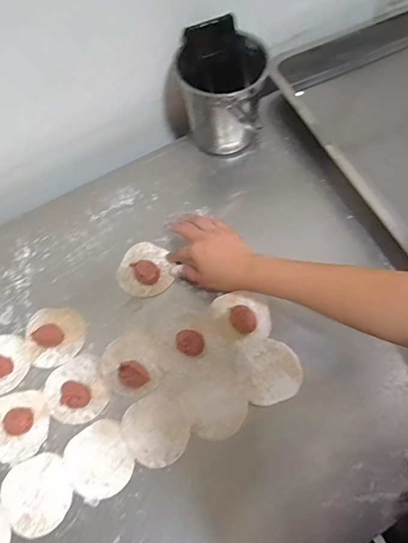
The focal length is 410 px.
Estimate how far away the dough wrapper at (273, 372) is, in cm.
52.5
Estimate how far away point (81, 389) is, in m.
0.514
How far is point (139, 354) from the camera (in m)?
0.520
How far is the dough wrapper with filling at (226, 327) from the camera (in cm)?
55.0
